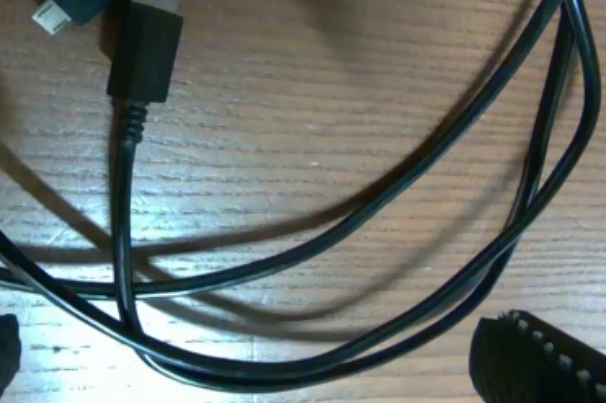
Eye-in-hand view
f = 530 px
Counting only the direction the gripper points, the USB plug @ 144,54 is ahead of the jaw tips by 1.8 in.
The lateral offset of the USB plug @ 144,54 from the gripper fingertips is 0.9 in to the left.
